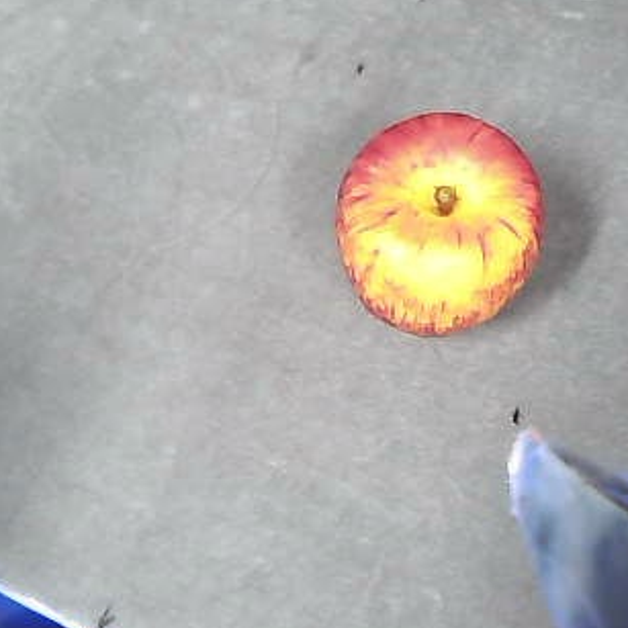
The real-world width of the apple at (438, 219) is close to 0.07m.
